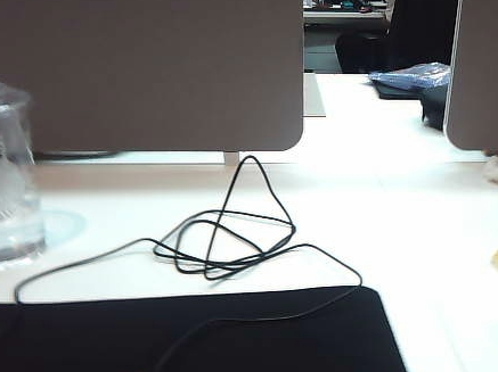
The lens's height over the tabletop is 0.25 m.
